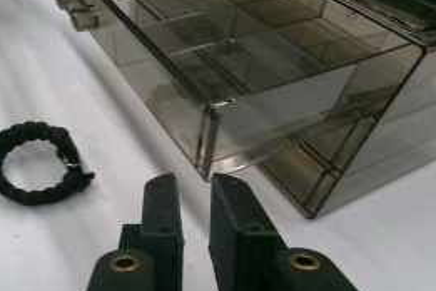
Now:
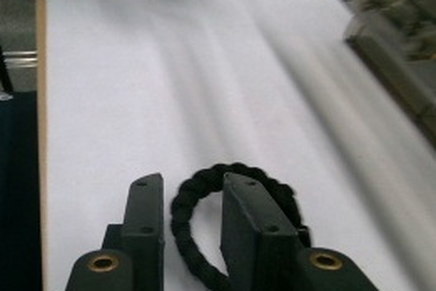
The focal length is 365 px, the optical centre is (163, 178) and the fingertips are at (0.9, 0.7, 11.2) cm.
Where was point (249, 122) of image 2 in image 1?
[54, 101]
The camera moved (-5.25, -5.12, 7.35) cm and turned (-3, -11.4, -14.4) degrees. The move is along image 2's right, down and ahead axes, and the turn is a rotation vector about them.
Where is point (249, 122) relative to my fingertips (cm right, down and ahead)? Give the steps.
Same point in image 1: (54, 101)
Lens distortion: small
Without the rotation = (54, 101) rotated by (3, 11.4, 14.4) degrees = (152, 68)
Parallax in x = 152 - 249 = -97 px
Pixels from centre = 152 - 163 = -11 px
Depth = (focal length * move right - pixels from centre * move ahead) / parallax = (365 * (-5.25) - (-11) * 7.35) / (-97) = (-1916.25 - (-80.85)) / (-97) = -1835.4 / (-97) = 18.9 cm
Right of the camera = (x - centre x) * depth / focal length = (249 - 163) * 18.9 / 365 = 4.5 cm
Down from the camera = (y - centre y) * depth / focal length = (122 - 178) * 18.9 / 365 = -2.9 cm
From the fingertips = (right, down, depth) - fingertips = (4.5, -2.9, 18.9) - (0.9, 0.7, 11.2) = (3.6, -3.6, 7.7) cm
Between the fingers? no
